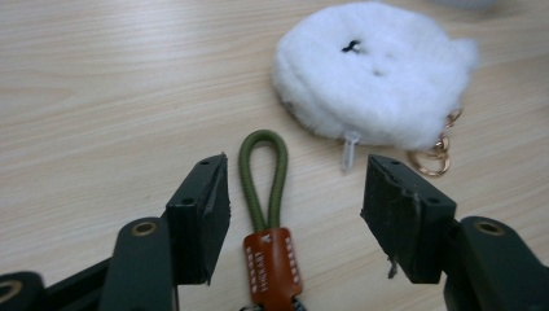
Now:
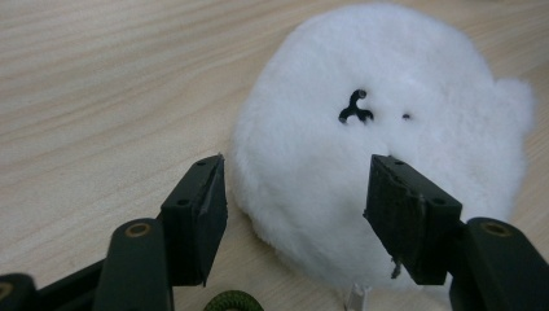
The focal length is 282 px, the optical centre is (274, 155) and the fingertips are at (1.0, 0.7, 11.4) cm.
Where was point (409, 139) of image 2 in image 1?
[390, 65]
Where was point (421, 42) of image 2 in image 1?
[399, 20]
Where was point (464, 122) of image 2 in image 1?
[427, 59]
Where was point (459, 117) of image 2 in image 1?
[423, 56]
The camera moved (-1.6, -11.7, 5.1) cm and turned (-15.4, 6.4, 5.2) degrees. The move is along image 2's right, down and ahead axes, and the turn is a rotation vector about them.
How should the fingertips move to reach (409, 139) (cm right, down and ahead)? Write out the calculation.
Match in image 1: (390, 65)
Lens distortion: small
With the camera's turn undone = (390, 65) rotated by (15.4, -6.4, -5.2) degrees = (355, -33)
Shift in y = -33 - 139 = -172 px
Pixels from centre = -33 - 155 = -188 px
Depth = (focal length * move down - pixels from centre * move ahead) / shift = (282 * (-11.7) - (-188) * 5.1) / (-172) = (-3299.4 - (-958.8)) / (-172) = -2340.6 / (-172) = 13.6 cm
Right of the camera = (x - centre x) * depth / focal length = (409 - 274) * 13.6 / 282 = 6.5 cm
Down from the camera = (y - centre y) * depth / focal length = (139 - 155) * 13.6 / 282 = -0.8 cm
Offset = (right, down, depth) - fingertips = (6.5, -0.8, 13.6) - (1.0, 0.7, 11.4) = (5.5, -1.5, 2.2) cm
Is that point where the fingertips would close? no
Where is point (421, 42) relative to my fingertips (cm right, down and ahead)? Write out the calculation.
Match in image 1: (399, 20)
Lens distortion: small
With the camera's turn undone = (399, 20) rotated by (15.4, -6.4, -5.2) degrees = (365, -92)
Shift in y = -92 - 42 = -134 px
Pixels from centre = -92 - 155 = -247 px
Depth = (focal length * move down - pixels from centre * move ahead) / shift = (282 * (-11.7) - (-247) * 5.1) / (-134) = (-3299.4 - (-1259.7)) / (-134) = -2039.7 / (-134) = 15.2 cm
Right of the camera = (x - centre x) * depth / focal length = (421 - 274) * 15.2 / 282 = 7.9 cm
Down from the camera = (y - centre y) * depth / focal length = (42 - 155) * 15.2 / 282 = -6.1 cm
Offset = (right, down, depth) - fingertips = (7.9, -6.1, 15.2) - (1.0, 0.7, 11.4) = (6.9, -6.8, 3.8) cm
Is that point where the fingertips would close? no
